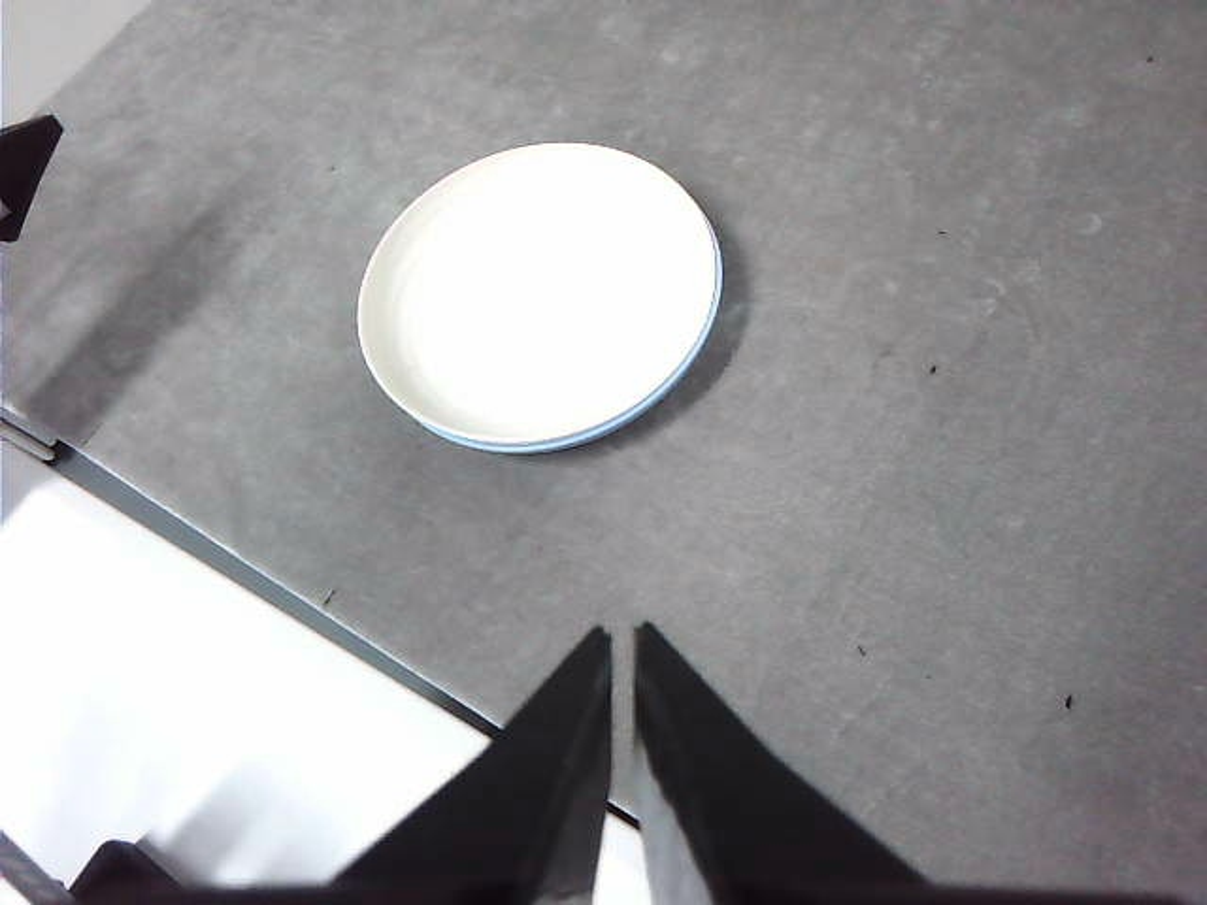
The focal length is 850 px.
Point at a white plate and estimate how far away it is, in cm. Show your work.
Pixel: (538, 291)
Endpoints: (376, 380), (705, 215)
Size in the image = √((705 - 376)² + (380 - 215)²) = 368 px
Real size ≈ 20.2 cm
Depth = focal length × real size / size in the image = 850 × 20.2 / 368 = 46.7 cm
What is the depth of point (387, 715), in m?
0.409
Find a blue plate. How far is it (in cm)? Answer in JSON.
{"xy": [704, 338], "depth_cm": 43.8}
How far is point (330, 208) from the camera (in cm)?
58.2
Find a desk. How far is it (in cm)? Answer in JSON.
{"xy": [943, 376], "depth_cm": 42.3}
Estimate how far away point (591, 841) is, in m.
0.100
